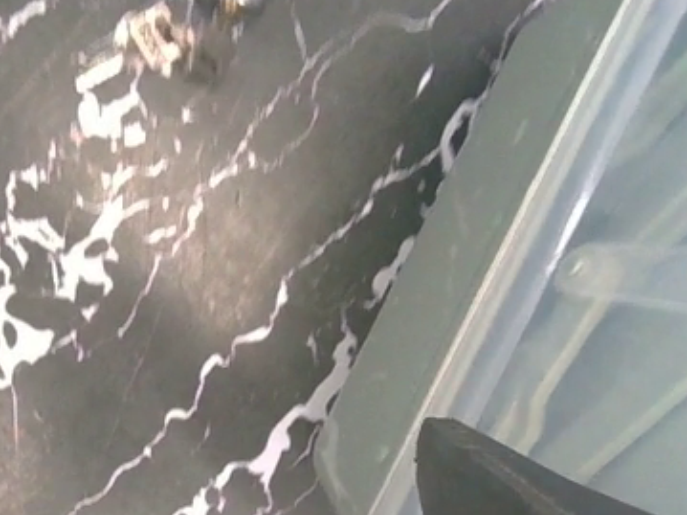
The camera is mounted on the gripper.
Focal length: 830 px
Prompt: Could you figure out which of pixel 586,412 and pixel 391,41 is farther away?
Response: pixel 391,41

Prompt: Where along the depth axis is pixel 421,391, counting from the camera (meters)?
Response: about 0.212 m

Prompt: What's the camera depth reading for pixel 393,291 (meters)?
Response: about 0.300 m

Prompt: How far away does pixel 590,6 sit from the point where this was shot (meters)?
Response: about 0.259 m

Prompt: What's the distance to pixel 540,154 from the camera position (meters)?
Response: about 0.218 m

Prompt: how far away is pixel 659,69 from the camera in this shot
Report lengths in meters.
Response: about 0.211 m

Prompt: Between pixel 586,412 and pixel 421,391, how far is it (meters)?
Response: about 0.044 m

